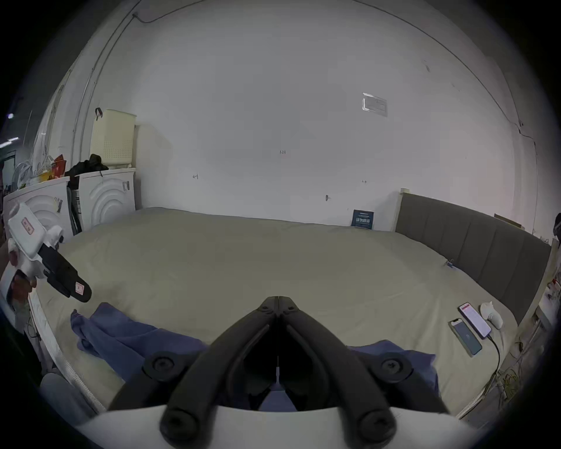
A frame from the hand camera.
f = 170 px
How big is the depth gap between the spot at pixel column 235, row 169 and the spot at pixel column 338, row 299? In mm, please. Number only.
701

please estimate depth for the spot at pixel column 389, row 215
In mm, please. Number only.
1134

the camera and the spot at pixel column 323, row 215 more than 650 mm apart?
Yes.

does the spot at pixel column 372, row 220 sit further than 2200 mm away from the lens
No.

What's the depth of the spot at pixel column 233, row 145 in this frame? In mm, please. Number only.
1036

